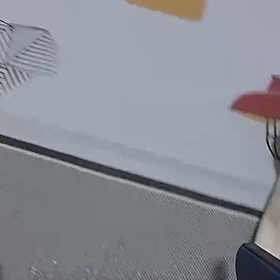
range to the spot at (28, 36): 0.248 meters
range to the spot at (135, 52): 0.252 meters
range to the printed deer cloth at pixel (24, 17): 0.255 meters
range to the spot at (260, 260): 0.123 meters
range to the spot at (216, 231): 0.202 meters
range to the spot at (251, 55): 0.266 meters
